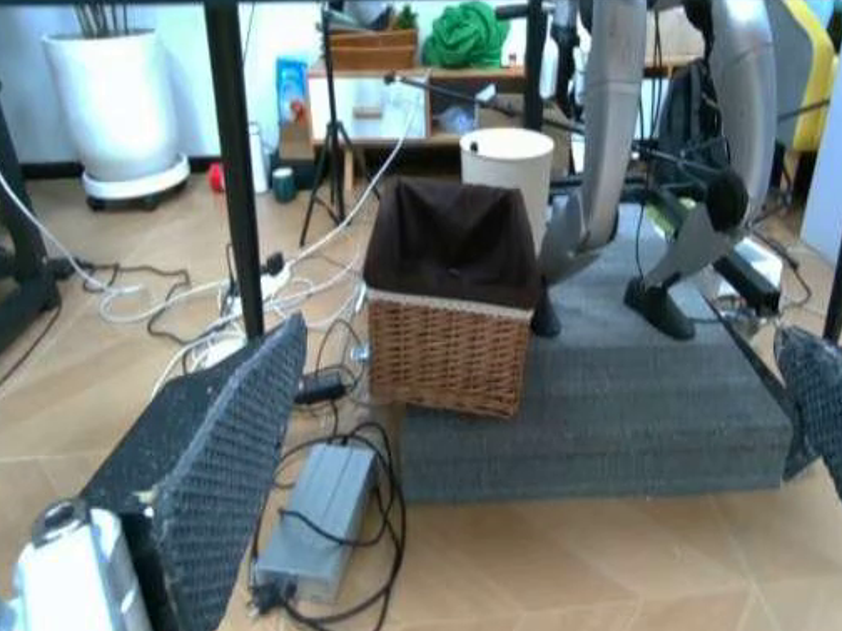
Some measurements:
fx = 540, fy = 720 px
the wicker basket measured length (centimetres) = 29
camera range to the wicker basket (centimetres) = 99
